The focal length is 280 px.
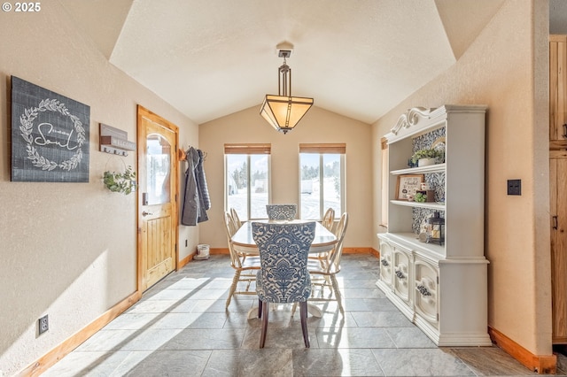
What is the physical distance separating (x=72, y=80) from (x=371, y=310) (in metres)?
3.27

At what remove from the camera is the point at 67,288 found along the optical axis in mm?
2043

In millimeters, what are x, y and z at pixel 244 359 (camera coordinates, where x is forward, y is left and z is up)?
(1951, 273, -1215)

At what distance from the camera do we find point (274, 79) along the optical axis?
3.97m

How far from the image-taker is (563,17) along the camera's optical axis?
217cm

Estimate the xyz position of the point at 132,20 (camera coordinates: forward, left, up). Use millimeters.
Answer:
(2213, 1214, 1350)

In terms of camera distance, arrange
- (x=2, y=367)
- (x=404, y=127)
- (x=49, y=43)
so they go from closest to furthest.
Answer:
(x=2, y=367), (x=49, y=43), (x=404, y=127)

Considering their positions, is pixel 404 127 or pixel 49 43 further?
pixel 404 127

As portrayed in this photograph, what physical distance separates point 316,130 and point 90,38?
3598 mm

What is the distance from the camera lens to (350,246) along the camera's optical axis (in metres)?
5.11

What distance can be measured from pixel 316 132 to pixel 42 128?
4.03 meters

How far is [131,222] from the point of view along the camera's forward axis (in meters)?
2.93

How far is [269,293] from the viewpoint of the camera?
6.81ft

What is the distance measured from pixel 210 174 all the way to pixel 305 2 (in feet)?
11.4

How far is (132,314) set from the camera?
8.74 feet

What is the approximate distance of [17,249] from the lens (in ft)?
5.47

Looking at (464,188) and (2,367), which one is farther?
(464,188)

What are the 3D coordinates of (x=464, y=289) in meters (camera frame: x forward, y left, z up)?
(2.14, -1.41, -0.79)

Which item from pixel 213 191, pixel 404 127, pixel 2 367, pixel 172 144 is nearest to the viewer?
pixel 2 367

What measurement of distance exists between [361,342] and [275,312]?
34.2 inches

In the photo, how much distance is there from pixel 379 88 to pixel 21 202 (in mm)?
3757

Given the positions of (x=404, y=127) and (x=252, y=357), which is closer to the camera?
(x=252, y=357)

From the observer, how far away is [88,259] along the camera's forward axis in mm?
2260
